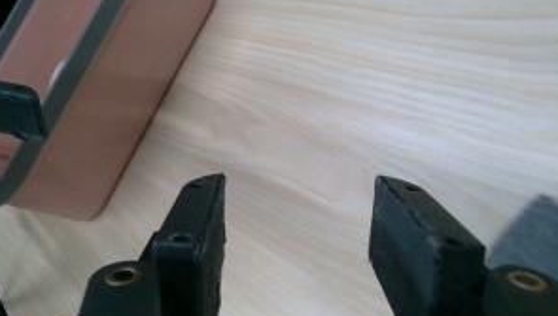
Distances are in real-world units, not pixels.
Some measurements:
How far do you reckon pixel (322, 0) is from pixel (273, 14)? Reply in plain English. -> In the real scene, pixel (322, 0) and pixel (273, 14) are separated by 0.043 m, point to point.
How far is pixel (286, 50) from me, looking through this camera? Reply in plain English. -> The camera sees pixel (286, 50) at a depth of 0.302 m.
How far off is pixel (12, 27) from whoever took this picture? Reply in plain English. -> The camera sees pixel (12, 27) at a depth of 0.413 m.
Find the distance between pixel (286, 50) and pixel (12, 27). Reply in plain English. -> The distance separating pixel (286, 50) and pixel (12, 27) is roughly 0.306 m.
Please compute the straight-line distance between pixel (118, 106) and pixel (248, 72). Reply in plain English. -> The direct distance between pixel (118, 106) and pixel (248, 72) works out to 0.110 m.
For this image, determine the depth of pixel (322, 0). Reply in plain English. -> From the viewpoint of this photo, pixel (322, 0) is 0.301 m away.
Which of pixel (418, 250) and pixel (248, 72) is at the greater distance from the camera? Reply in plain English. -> Of pixel (418, 250) and pixel (248, 72), the more distant from the viewpoint is pixel (248, 72).
